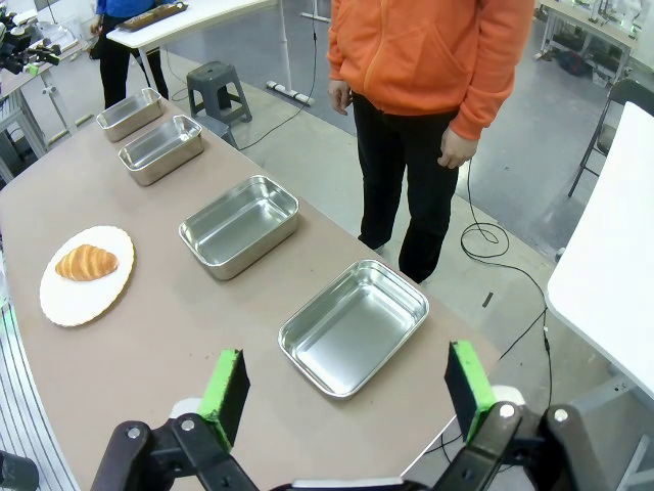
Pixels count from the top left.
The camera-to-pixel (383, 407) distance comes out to 17.5 inches.
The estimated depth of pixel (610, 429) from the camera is 39.0 inches.
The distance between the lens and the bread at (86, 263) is 21.8 inches.
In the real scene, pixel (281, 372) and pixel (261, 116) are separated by 90.8 inches, point to point.
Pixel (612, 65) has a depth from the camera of 117.3 inches.
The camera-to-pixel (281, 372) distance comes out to 18.9 inches.
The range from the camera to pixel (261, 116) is 96.4 inches.
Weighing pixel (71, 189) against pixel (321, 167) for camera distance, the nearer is pixel (71, 189).
